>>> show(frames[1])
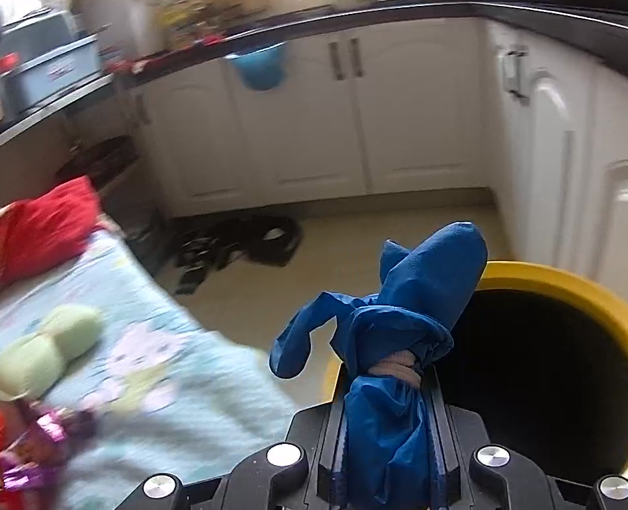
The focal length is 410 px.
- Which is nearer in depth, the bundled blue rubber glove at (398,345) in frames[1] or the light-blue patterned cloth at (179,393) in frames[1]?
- The bundled blue rubber glove is in front.
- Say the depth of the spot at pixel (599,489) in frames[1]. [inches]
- The spot at pixel (599,489) in frames[1] sits about 2.1 inches away.
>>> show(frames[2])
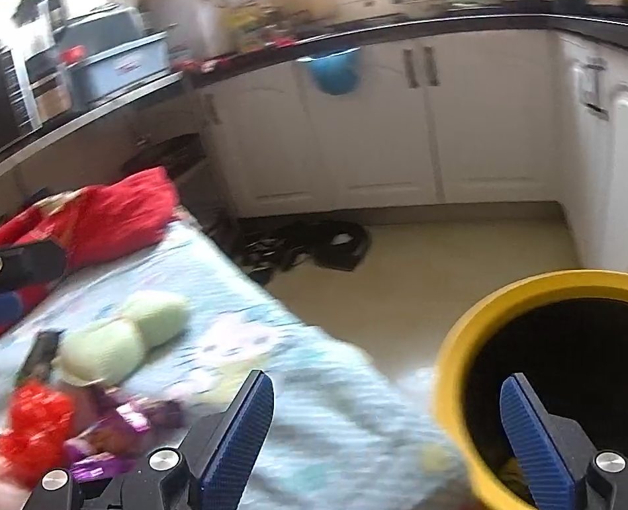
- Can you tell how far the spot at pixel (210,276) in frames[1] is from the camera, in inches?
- The depth is 56.9 inches.
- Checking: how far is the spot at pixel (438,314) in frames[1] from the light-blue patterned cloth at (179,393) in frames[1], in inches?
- About 8.5 inches apart.
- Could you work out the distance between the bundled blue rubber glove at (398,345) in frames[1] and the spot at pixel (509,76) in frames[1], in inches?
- Just about 33.2 inches.
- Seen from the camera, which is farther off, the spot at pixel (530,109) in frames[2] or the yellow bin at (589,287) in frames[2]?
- The spot at pixel (530,109) in frames[2] is deeper.
